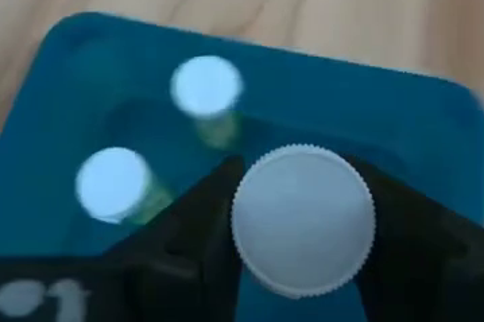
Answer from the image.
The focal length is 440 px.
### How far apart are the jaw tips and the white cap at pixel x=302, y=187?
29 mm in a straight line.

